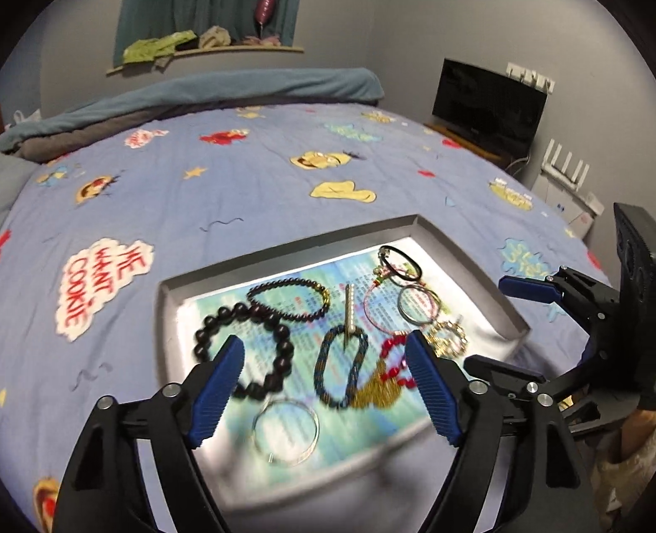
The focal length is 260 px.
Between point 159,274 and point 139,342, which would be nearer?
point 139,342

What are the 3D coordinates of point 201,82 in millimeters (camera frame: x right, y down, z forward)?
(-483, -715, 713)

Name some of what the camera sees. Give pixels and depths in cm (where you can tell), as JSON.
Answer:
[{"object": "blue cartoon-print bedspread", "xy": [251, 191], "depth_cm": 36.3}, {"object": "thin silver bangle", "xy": [315, 425]}, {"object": "gold chain", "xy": [449, 342]}, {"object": "dark monitor", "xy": [489, 108], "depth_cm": 104.4}, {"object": "blue braided bracelet", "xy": [361, 351]}, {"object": "silver tray", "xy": [464, 250]}]

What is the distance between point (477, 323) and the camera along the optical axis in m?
0.227

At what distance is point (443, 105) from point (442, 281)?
1.610m

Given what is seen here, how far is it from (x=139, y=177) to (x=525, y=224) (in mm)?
778

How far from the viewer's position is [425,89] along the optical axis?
148.4 cm

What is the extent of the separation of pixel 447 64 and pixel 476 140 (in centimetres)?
55.2

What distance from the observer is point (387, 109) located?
1.875 meters

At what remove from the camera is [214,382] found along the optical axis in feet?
0.260

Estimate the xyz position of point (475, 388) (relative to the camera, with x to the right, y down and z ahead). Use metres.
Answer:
(0.050, 0.041, 0.069)

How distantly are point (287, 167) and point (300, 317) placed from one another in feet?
1.044

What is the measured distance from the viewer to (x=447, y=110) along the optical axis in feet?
4.246

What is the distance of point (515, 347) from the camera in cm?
18.3

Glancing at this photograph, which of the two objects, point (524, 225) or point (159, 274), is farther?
point (524, 225)

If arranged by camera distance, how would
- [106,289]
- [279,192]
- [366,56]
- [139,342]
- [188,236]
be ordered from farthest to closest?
[366,56], [279,192], [188,236], [106,289], [139,342]

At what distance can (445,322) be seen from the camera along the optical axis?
22.7 centimetres

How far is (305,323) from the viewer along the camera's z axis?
0.712 feet
